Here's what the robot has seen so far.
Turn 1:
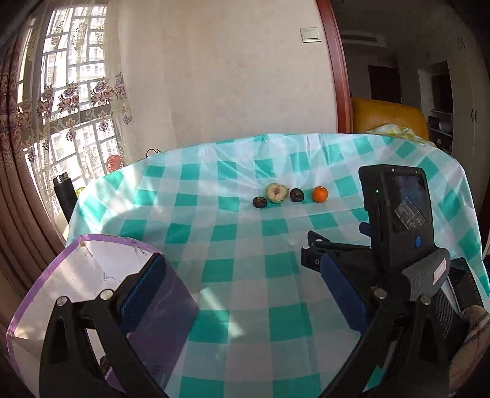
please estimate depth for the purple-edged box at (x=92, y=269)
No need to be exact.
11 inches
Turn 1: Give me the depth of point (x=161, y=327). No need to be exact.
6 inches
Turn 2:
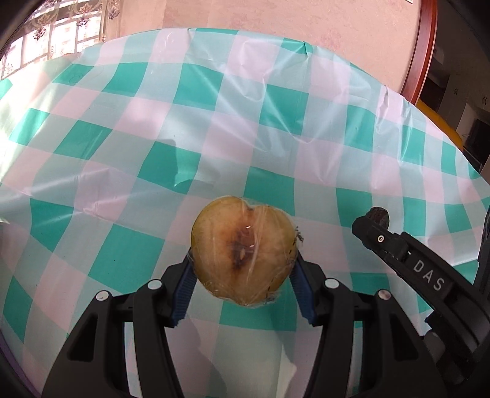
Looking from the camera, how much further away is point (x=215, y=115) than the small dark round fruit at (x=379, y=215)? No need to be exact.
3 inches
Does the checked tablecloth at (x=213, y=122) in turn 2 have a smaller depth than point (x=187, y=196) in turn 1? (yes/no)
yes
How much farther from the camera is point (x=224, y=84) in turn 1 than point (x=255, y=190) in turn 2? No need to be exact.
28 inches
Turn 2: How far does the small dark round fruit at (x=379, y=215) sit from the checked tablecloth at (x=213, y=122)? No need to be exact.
8 inches
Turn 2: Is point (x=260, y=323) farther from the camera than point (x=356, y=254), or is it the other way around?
point (x=356, y=254)
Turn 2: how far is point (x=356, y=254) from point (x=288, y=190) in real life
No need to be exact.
4 inches
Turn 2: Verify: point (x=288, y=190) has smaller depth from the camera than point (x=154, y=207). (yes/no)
no
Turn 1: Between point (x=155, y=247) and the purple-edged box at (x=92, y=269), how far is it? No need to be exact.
7 inches
